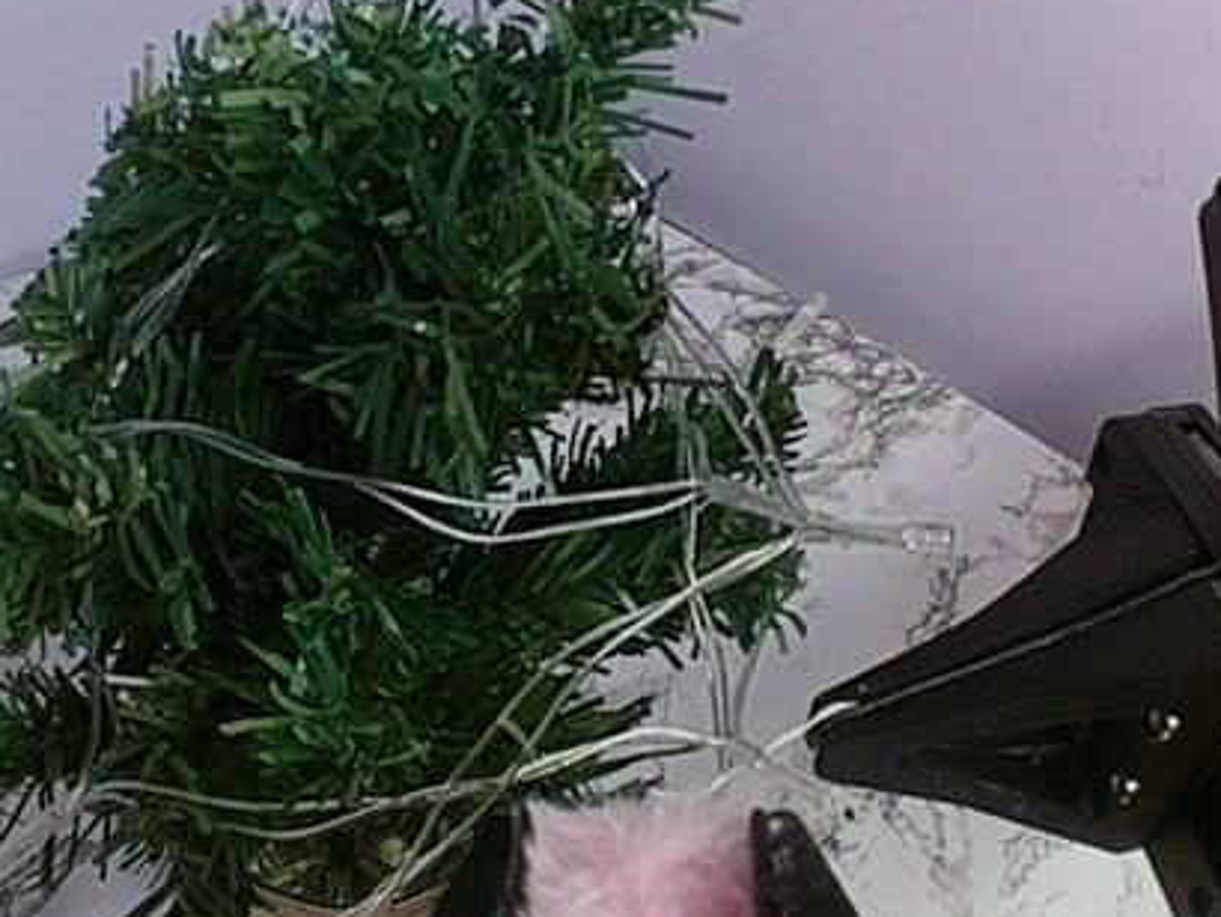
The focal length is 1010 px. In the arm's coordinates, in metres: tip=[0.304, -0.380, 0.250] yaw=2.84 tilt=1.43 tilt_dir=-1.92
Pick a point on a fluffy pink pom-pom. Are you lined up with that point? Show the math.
Fluffy pink pom-pom: pixel (638, 894)
Spot straight below the gripper: (645, 858)
Error right in the image ≈ -0.004 m
Error up in the image ≈ -0.011 m
Image right, in the arm's axes = (cos(yaw), sin(yaw)) = (cos(2.84), sin(2.84)) = (-0.955, 0.297)
Image up, in the arm's axes = (-sin(yaw), cos(yaw)) = (-0.297, -0.955)
Move = error right × image right + error up × image up = -0.004 × (-0.955, 0.297) + (-0.011) × (-0.297, -0.955) = (0.007, 0.009) m
Goal = tip + move = (0.304, -0.380) + (0.007, 0.009) = (0.311, -0.371) m
Distance to move = √(0.007² + 0.009²) = 0.011 m
Lined up (within 0.02 m)? 0.011 < 0.02, so yes
